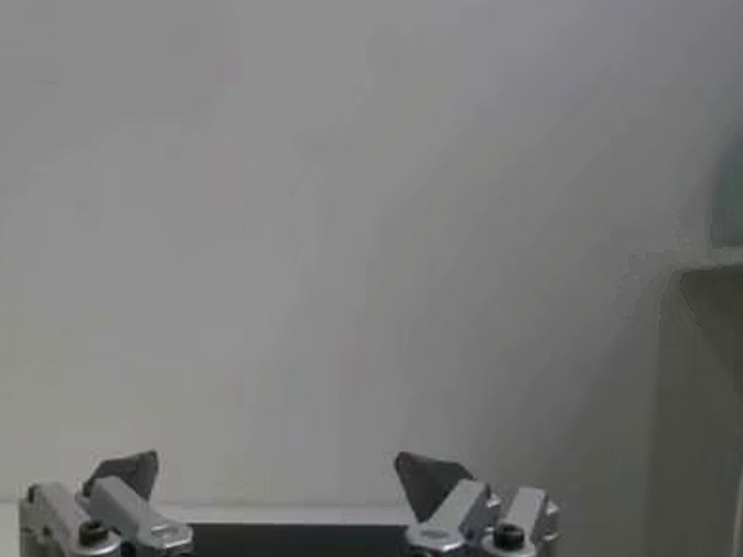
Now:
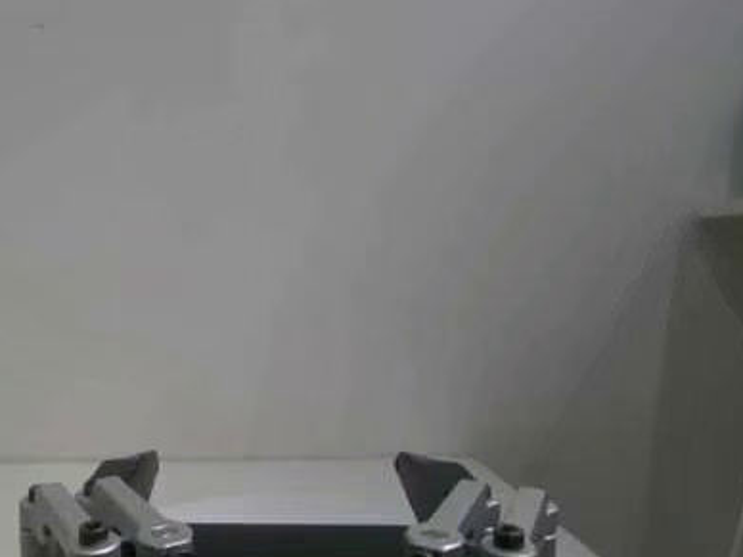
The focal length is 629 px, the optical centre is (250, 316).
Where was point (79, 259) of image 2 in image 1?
[73, 296]
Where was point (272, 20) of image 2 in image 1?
[265, 74]
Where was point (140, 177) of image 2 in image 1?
[135, 218]
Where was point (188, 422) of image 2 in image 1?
[175, 460]
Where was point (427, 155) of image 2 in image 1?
[413, 203]
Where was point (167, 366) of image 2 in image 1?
[156, 403]
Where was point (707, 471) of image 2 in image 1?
[698, 523]
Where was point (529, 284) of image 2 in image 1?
[514, 329]
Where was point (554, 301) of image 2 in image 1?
[539, 347]
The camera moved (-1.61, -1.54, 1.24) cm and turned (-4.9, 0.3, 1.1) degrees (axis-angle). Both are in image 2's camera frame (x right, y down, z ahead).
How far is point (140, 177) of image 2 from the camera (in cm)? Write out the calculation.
Same point in image 1: (135, 218)
Lens distortion: small
With the camera's turn undone = (135, 218) rotated by (4.9, -0.3, -1.1) degrees = (127, 164)
Shift in x = 127 - 140 = -13 px
Pixels from centre = 127 - 250 = -123 px
Depth = (focal length * move right - pixels from centre * move ahead) / shift = (629 * (-1.61) - (-123) * 1.24) / (-13) = (-1012.69 - (-152.52)) / (-13) = -860.17 / (-13) = 66.2 cm
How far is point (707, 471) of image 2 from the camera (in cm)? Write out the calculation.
Same point in image 1: (698, 523)
Lens distortion: small
With the camera's turn undone = (698, 523) rotated by (4.9, -0.3, -1.1) degrees = (686, 456)
Shift in x = 686 - 707 = -21 px
Pixels from centre = 686 - 250 = 436 px
Depth = (focal length * move right - pixels from centre * move ahead) / shift = (629 * (-1.61) - 436 * 1.24) / (-21) = (-1012.69 - 540.64) / (-21) = -1553.33 / (-21) = 74.0 cm
